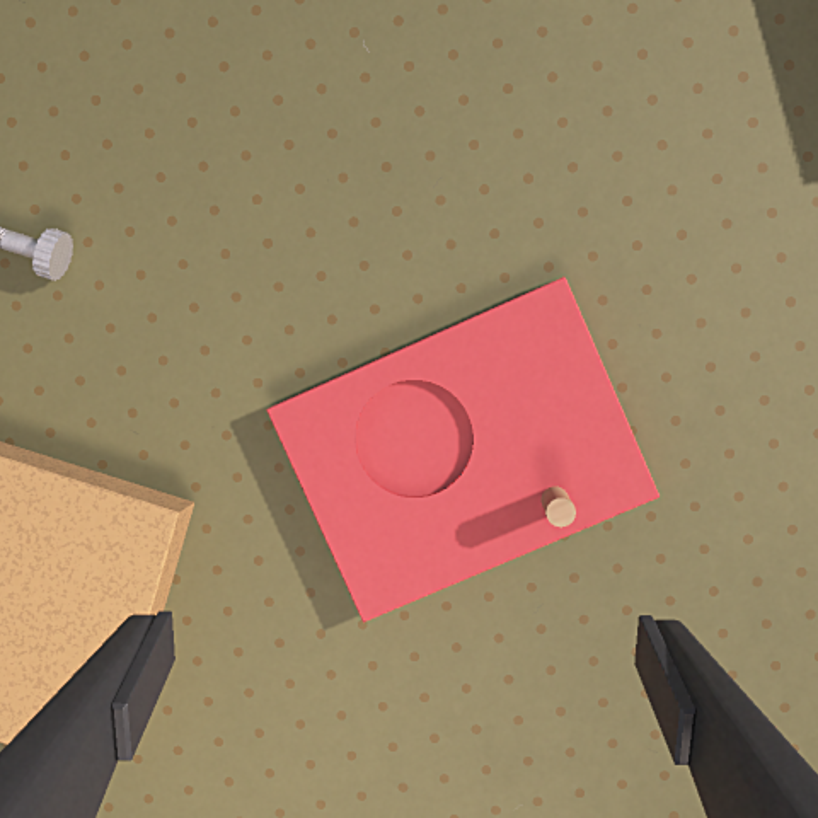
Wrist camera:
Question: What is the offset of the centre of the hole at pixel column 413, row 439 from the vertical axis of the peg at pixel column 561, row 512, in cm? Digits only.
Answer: 6

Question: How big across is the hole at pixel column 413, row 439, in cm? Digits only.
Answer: 5

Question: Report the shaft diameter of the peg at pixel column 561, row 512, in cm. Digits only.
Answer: 1

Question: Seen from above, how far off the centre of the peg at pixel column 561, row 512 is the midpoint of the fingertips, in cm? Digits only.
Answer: 5

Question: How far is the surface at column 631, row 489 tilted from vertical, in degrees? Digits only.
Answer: 90

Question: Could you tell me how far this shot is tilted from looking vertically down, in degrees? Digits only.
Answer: 6

